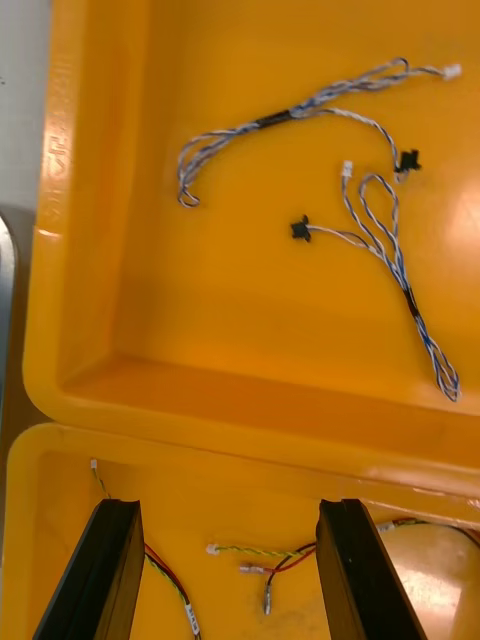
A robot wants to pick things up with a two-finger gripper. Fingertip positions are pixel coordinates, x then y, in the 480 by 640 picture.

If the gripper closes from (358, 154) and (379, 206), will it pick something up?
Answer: No

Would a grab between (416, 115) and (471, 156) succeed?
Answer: No

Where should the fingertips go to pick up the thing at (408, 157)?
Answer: [[388, 141], [406, 195]]

